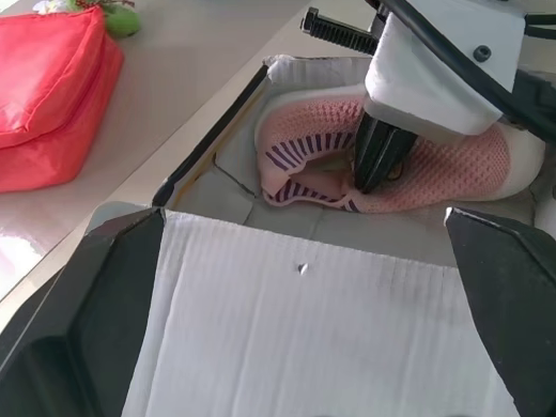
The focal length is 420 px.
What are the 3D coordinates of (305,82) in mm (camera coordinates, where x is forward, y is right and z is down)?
(244, 16, -73)

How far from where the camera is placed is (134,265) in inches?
3.15

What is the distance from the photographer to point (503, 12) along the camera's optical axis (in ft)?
0.498

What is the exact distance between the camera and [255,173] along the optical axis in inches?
10.29

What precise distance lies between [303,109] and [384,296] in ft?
0.390

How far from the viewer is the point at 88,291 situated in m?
0.064

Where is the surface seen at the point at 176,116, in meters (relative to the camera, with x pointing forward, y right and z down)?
(0.336, -0.081, -0.075)

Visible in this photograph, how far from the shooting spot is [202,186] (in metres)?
0.246

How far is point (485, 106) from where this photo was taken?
0.467ft

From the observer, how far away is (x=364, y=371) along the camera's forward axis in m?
0.150

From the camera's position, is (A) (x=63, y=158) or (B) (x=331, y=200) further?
(A) (x=63, y=158)

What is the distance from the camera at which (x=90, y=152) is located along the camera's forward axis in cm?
33.3

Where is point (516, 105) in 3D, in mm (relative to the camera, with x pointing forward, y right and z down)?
(133, 75, -33)

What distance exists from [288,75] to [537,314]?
0.201 meters

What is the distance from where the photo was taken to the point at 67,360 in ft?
0.197

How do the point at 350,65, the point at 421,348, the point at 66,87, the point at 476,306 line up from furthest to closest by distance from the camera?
the point at 66,87
the point at 350,65
the point at 421,348
the point at 476,306

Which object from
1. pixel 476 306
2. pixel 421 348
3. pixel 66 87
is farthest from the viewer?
pixel 66 87

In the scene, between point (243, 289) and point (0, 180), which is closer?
point (243, 289)

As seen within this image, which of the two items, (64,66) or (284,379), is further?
(64,66)

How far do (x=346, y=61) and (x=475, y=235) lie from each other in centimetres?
17.0

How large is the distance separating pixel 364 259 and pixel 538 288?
0.084 meters

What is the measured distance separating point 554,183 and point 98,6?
0.369 metres

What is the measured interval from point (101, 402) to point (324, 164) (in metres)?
0.199
